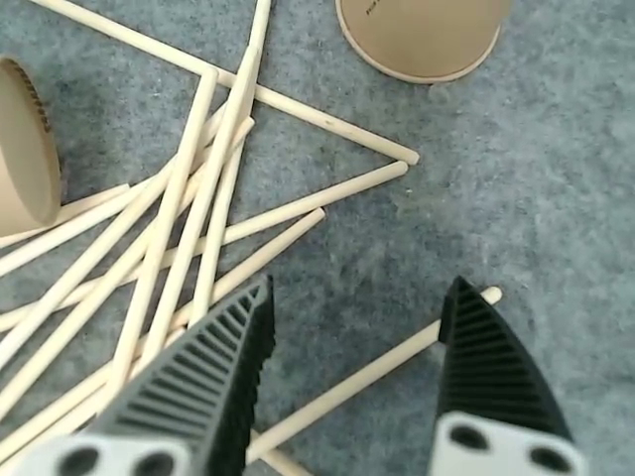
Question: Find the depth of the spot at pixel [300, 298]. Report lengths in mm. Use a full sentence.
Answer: The spot at pixel [300, 298] is at a depth of 143 millimeters.

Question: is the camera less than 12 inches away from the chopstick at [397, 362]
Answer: yes

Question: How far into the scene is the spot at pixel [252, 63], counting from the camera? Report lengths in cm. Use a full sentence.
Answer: The spot at pixel [252, 63] is at a depth of 14.5 centimeters.

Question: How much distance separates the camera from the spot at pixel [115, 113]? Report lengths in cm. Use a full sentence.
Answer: From the lens, the spot at pixel [115, 113] is about 14.7 centimeters away.

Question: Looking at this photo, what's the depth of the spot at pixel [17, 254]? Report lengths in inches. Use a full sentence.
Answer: From the viewpoint of this photo, the spot at pixel [17, 254] is 5.3 inches away.

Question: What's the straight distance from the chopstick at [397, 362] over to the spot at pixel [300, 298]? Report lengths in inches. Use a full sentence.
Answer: A straight line from the chopstick at [397, 362] to the spot at pixel [300, 298] would be 1.4 inches long.

